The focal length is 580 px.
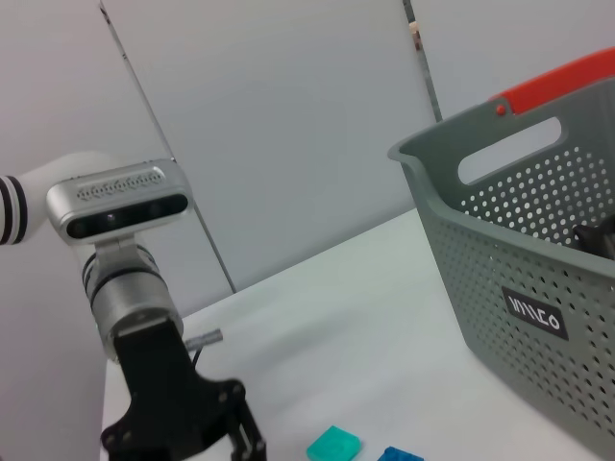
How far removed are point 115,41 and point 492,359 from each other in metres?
0.616

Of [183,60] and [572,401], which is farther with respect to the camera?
[183,60]

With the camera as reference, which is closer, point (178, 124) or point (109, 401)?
point (109, 401)

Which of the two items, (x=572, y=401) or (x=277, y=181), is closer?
(x=572, y=401)

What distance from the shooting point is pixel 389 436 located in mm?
456

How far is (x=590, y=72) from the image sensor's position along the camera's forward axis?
517mm

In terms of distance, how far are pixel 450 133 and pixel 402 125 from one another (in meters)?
0.406

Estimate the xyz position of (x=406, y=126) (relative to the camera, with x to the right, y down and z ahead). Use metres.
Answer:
(0.144, -0.166, 0.896)

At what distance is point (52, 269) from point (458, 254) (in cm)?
62.3

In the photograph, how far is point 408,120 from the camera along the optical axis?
89.4 centimetres

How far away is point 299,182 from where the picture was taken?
2.888ft

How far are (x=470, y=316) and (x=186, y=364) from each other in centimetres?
22.1

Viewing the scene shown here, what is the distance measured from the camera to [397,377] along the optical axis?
521 millimetres

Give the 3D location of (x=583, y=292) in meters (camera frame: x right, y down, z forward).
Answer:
(0.138, 0.030, 0.300)

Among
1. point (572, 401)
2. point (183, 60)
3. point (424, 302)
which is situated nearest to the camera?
point (572, 401)

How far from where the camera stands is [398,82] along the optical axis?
874 millimetres

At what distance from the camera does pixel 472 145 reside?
0.507 m

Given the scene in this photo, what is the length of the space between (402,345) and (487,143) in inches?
8.09

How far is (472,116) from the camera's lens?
502mm

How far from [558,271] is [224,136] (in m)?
0.606

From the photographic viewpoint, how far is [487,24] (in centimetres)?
76.7

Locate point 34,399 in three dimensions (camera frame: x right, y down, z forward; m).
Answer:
(-0.411, 0.244, 0.867)

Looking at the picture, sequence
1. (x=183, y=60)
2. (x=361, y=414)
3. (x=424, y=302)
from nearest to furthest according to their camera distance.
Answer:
1. (x=361, y=414)
2. (x=424, y=302)
3. (x=183, y=60)
